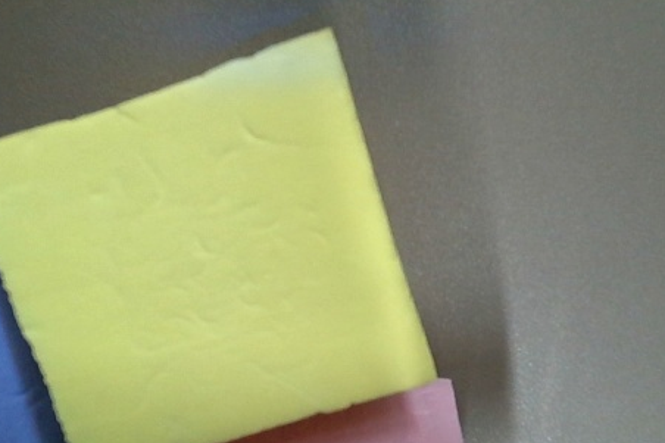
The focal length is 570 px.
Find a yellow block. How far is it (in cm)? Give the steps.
Pixel: (190, 242)
Edges: (19, 320), (382, 204)
Size in the image = √((382 − 19)² + (320 − 204)²) = 381 px
Real size ≈ 6.4 cm
Depth = focal length × real size ÷ size in the image = 570 × 6.4 ÷ 381 = 9.6 cm
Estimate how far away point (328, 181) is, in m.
0.09
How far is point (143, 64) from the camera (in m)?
0.14
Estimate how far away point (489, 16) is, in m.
0.14
